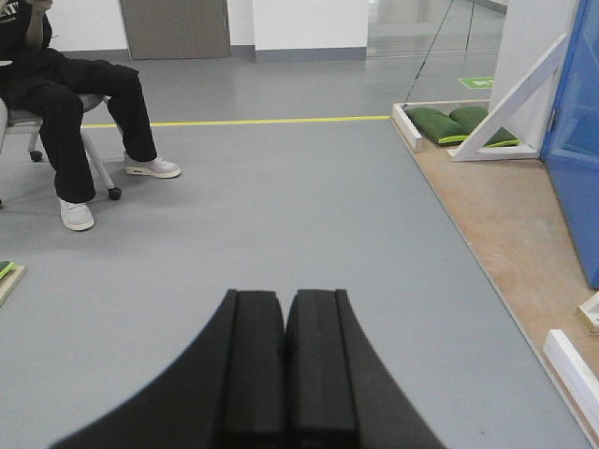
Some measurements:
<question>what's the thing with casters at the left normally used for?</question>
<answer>sitting on</answer>
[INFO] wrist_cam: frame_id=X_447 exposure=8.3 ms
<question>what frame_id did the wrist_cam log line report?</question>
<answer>The frame_id was X_447.</answer>
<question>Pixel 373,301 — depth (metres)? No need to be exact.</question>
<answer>1.4</answer>
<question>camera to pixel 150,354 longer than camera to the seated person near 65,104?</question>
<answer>no</answer>
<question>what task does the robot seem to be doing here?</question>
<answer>No clear task is visible; the view is mostly open grey floor.</answer>
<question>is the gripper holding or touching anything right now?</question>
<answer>No, the dark fingers at the bottom don't appear to be holding anything.</answer>
